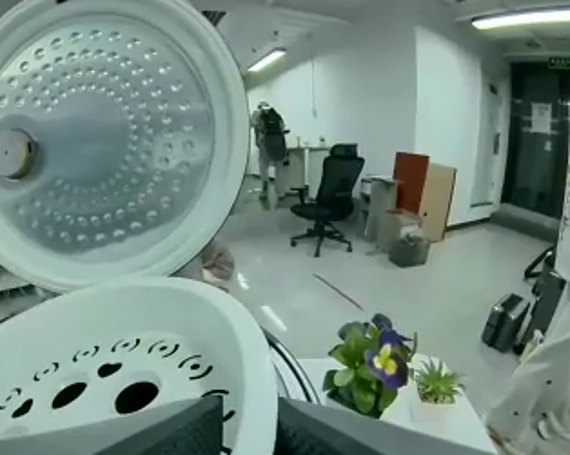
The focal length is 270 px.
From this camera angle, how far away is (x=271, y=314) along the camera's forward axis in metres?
1.80

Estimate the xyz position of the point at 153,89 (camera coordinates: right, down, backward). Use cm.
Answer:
(-10.3, -11.5, -19.9)

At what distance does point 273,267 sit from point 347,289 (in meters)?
0.71

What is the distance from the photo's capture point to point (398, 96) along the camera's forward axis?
2.91m

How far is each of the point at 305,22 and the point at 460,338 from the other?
4225mm

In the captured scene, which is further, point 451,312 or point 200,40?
point 451,312

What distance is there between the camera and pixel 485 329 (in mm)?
1461

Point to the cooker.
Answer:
[251,399]

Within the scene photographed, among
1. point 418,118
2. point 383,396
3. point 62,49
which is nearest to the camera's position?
point 62,49

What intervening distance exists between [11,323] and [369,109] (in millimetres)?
3739

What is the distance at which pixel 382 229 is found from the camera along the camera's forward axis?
9.421 feet

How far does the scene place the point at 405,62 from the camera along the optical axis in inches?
107.38

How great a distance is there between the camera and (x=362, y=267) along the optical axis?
2491 mm

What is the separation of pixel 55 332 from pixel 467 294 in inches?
101.20

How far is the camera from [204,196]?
228mm

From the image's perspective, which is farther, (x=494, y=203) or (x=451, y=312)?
(x=494, y=203)

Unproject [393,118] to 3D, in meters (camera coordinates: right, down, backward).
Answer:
(1.234, -1.247, -3.042)

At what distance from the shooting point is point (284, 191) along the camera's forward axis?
4.26 m
